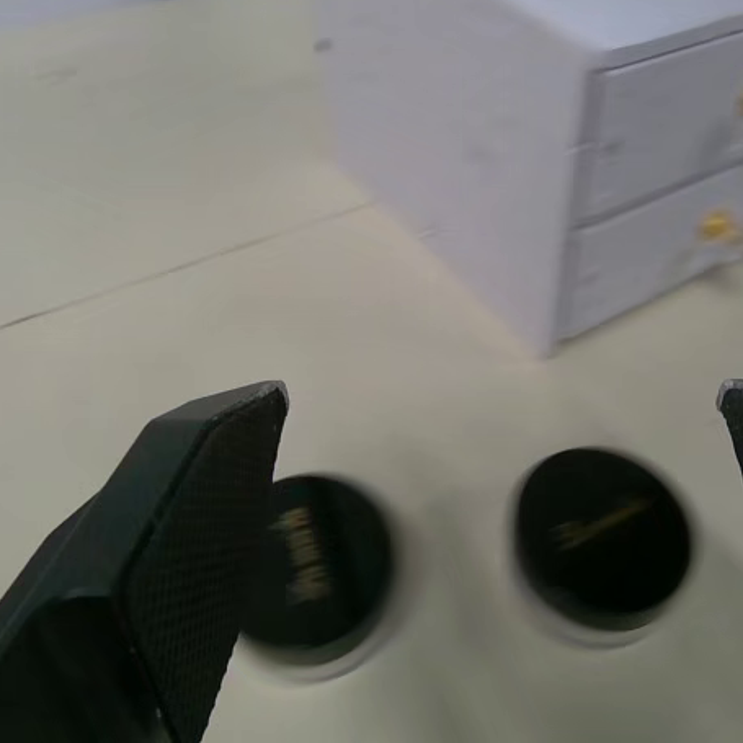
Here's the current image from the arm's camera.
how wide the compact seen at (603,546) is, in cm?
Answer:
about 5.0cm
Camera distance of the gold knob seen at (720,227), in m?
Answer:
about 0.257m
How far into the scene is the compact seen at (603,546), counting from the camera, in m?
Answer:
about 0.179m
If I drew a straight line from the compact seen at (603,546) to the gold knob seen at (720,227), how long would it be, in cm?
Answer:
about 14.6cm
